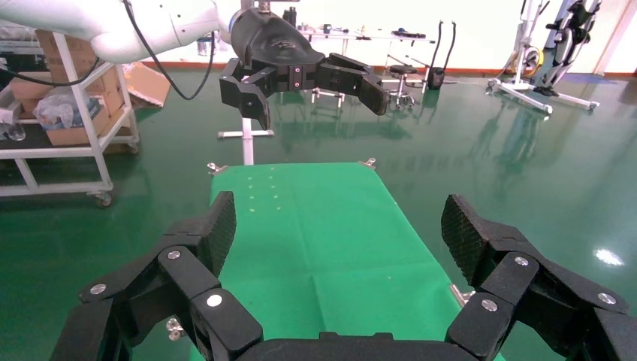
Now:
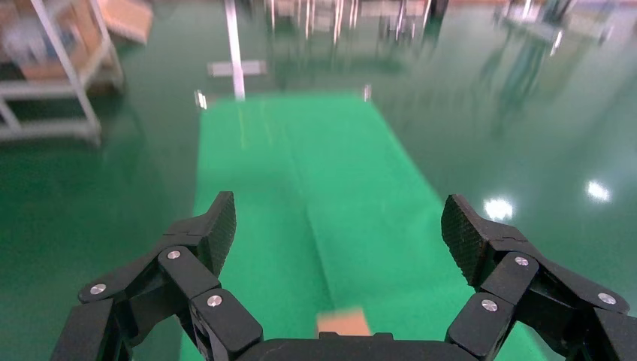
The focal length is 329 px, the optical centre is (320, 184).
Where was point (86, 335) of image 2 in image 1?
on the gripper
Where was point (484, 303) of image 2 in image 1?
on the gripper
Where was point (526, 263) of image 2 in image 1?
on the gripper
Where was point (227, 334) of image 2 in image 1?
on the gripper
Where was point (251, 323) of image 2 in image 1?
on the gripper
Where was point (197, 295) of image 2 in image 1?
on the gripper
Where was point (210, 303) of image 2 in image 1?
on the gripper
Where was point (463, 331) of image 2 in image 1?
on the gripper
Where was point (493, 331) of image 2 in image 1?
on the gripper
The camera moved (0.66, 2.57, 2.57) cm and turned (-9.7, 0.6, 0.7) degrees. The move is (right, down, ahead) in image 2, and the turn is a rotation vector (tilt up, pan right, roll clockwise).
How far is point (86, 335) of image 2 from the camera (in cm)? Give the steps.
In image 1: it moves with the camera, so can't triangulate
Estimated depth ≈ 7.3 cm
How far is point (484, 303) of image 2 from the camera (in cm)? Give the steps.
In image 1: it moves with the camera, so can't triangulate
Estimated depth ≈ 8.4 cm
